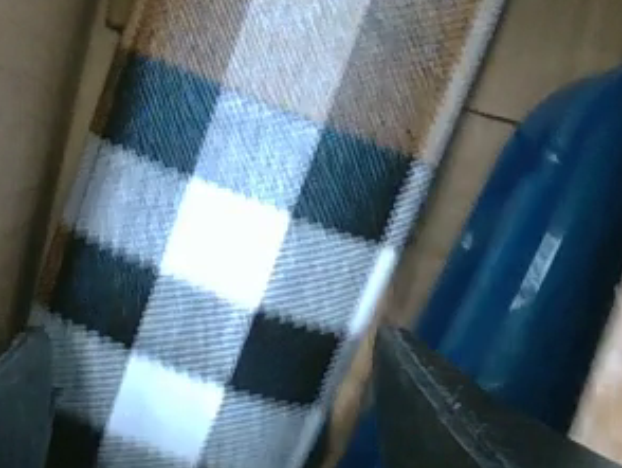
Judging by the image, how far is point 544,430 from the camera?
9.9cm

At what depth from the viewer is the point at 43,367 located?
141mm

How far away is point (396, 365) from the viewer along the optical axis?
133mm

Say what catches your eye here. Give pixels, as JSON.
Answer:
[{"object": "plaid case", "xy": [288, 142]}]

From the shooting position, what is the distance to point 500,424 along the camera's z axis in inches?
3.96

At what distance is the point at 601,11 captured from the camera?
0.184 meters

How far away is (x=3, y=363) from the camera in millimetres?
120

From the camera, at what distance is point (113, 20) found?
172mm

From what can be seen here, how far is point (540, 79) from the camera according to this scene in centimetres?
18.3
